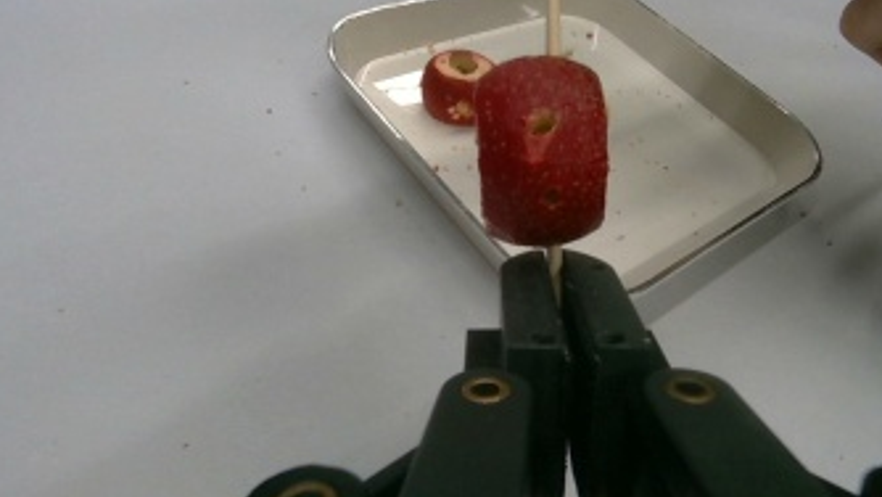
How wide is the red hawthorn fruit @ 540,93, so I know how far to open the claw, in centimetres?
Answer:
1.9 centimetres
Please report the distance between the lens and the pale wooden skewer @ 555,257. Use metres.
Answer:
0.097 metres
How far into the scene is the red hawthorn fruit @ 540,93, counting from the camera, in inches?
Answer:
3.2 inches
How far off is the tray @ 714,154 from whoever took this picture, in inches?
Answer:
9.1 inches
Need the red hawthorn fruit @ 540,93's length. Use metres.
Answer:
0.028 metres
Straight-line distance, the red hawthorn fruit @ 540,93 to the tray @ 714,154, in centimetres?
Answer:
17.3 centimetres
